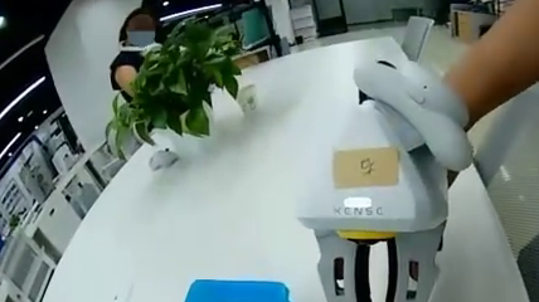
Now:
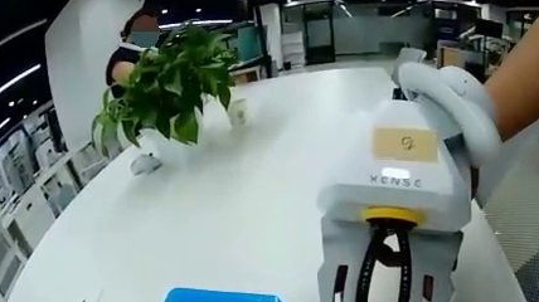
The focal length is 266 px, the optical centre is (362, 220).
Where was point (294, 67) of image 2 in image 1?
[306, 40]
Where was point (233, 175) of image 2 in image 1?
[246, 163]
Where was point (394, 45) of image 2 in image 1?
[407, 11]
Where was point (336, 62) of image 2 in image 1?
[349, 32]
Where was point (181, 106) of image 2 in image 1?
[190, 102]
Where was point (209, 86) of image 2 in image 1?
[215, 79]
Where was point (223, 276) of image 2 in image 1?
[240, 263]
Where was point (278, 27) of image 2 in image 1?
[286, 3]
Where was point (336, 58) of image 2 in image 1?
[349, 28]
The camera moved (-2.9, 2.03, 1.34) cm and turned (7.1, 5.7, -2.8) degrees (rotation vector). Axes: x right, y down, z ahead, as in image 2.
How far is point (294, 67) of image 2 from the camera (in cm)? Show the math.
Same point in image 1: (306, 40)
Lens distortion: too large to triangulate
Depth by eye ≈ 547.4 cm
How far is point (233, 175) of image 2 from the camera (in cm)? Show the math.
Same point in image 1: (246, 163)
Lens distortion: too large to triangulate
Depth by eye ≈ 46.8 cm
